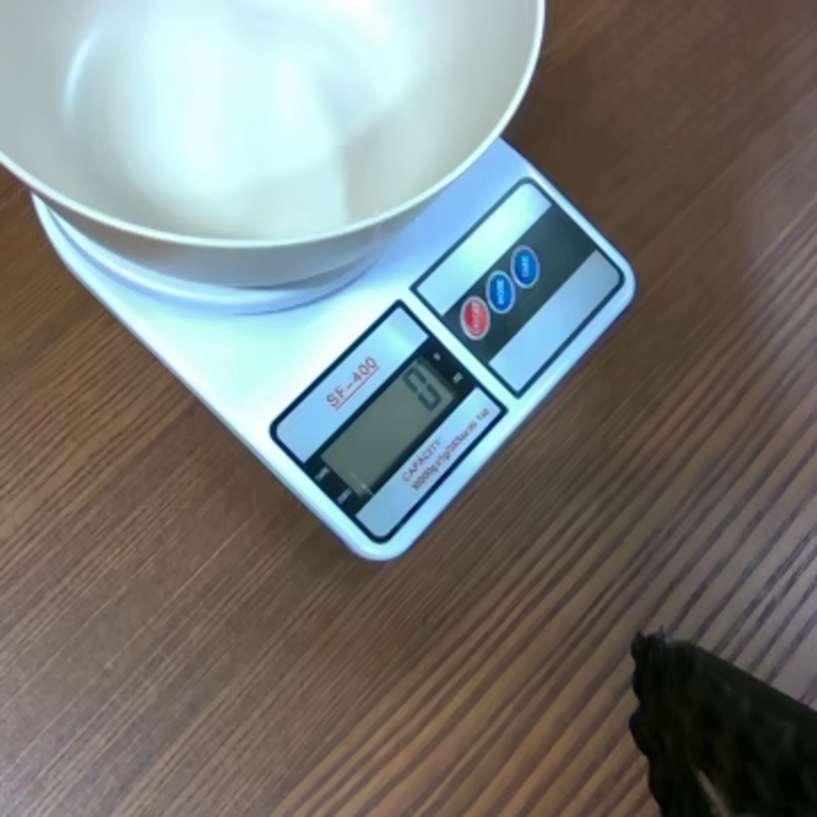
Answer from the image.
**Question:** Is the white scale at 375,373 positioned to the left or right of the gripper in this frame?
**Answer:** Right.

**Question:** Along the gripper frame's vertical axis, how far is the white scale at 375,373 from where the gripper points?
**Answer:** Down by 29 mm.

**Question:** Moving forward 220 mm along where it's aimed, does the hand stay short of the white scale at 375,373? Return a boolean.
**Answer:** False

